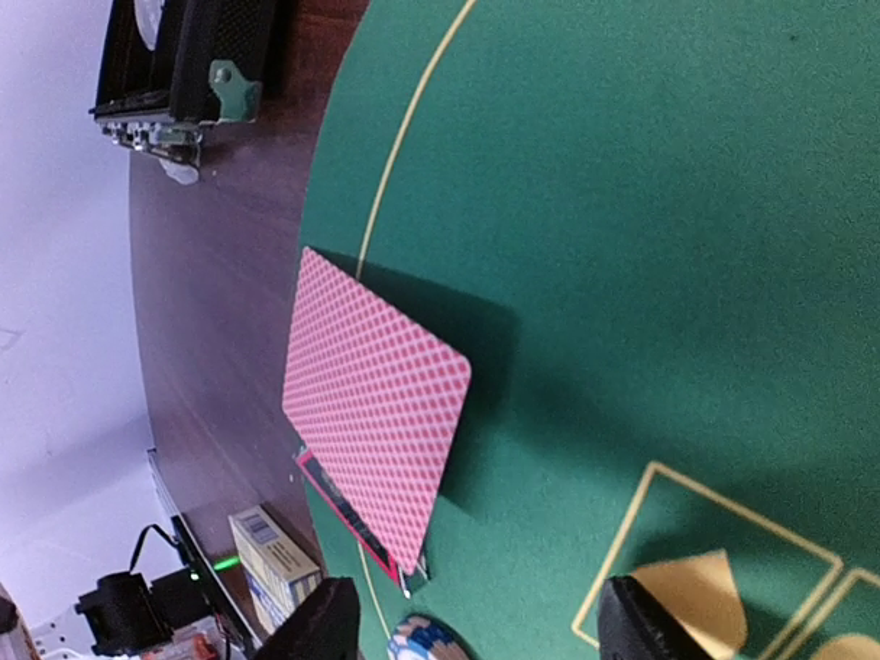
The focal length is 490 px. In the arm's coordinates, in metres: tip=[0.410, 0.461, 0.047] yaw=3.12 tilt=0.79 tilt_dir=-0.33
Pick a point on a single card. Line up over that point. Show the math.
Single card: pixel (379, 420)
Going straight down, the gripper lands at: (547, 556)
Error right in the image ~ -0.043 m
Error up in the image ~ 0.029 m
Image right, in the arm's axes = (cos(yaw), sin(yaw)) = (cos(3.12), sin(3.12)) = (-1.000, 0.022)
Image up, in the arm's axes = (-sin(yaw), cos(yaw)) = (-0.022, -1.000)
Move = error right * image right + error up * image up = -0.043 * (-1.000, 0.022) + 0.029 * (-0.022, -1.000) = (0.042, -0.030) m
Goal = tip + move = (0.410, 0.461) + (0.042, -0.030) = (0.452, 0.431) m
Distance to move = sqrt(0.042**2 + (-0.030)**2) = 0.052 m
Lined up before moving (within 0.02 m)? 0.052 >= 0.02, so no
